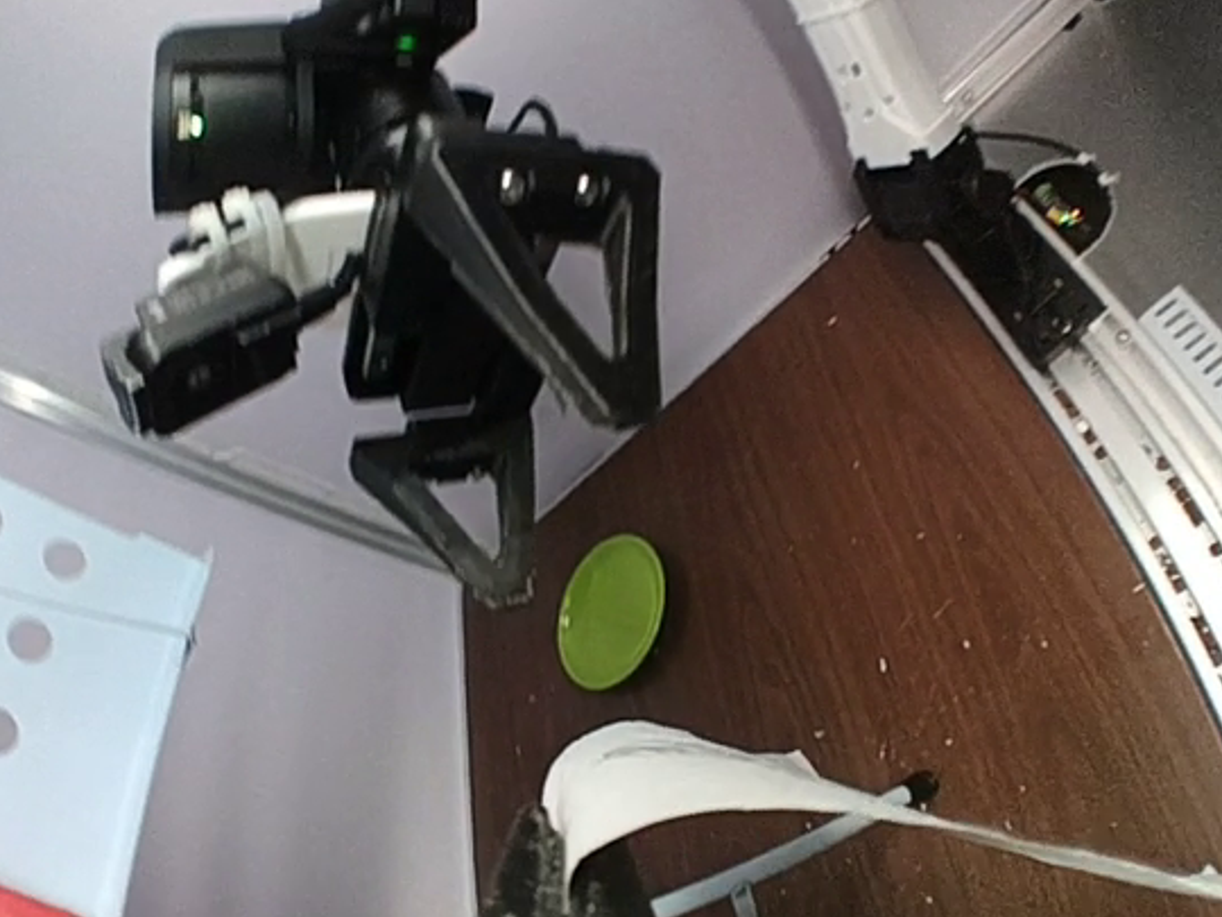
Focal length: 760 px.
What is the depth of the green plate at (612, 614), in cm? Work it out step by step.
Actual size ≈ 15.3 cm
Edges: (589, 690), (633, 537)
Apparent size = √((633 - 589)² + (690 - 537)²) = 159 px
Distance from the camera = focal length × actual size / apparent size = 760 × 15.3 / 159 = 73.1 cm
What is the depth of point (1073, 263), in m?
0.456
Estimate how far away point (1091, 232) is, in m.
0.449
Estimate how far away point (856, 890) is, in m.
0.420
